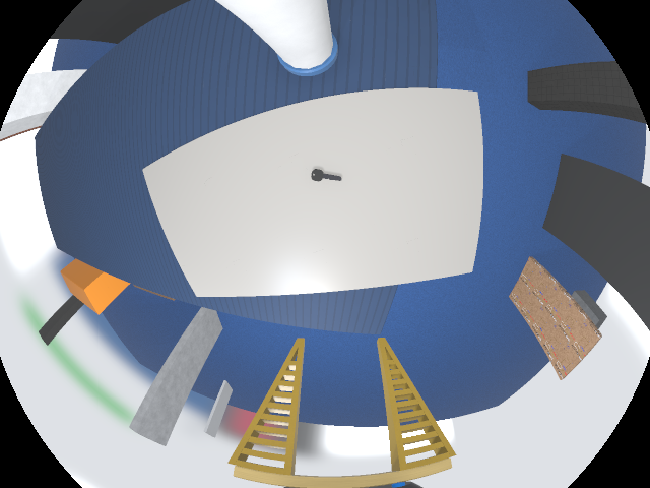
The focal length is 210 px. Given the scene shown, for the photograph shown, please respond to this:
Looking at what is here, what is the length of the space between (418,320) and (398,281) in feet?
4.446

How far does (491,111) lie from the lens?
774 millimetres

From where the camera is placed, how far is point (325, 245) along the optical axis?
1.265ft

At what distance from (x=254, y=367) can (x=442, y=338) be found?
6.656 feet

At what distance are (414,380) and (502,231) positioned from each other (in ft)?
6.283

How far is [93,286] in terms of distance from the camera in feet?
2.049

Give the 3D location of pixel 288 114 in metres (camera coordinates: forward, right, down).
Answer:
(0.285, -0.055, -0.199)

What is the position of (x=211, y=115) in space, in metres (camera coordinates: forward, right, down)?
(0.289, -0.197, -0.223)

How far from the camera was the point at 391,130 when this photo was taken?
0.283 metres

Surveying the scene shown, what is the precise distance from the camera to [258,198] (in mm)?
355

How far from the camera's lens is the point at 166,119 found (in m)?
0.289

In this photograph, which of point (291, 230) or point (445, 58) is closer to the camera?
point (291, 230)

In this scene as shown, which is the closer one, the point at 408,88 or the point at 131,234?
the point at 408,88

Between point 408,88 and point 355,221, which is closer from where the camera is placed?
point 408,88

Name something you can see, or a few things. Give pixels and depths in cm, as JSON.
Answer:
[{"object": "key", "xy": [321, 176], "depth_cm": 32.5}]

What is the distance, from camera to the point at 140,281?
20.27 inches

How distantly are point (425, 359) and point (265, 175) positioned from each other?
220.7 centimetres

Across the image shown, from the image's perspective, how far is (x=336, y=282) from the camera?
42.2 centimetres
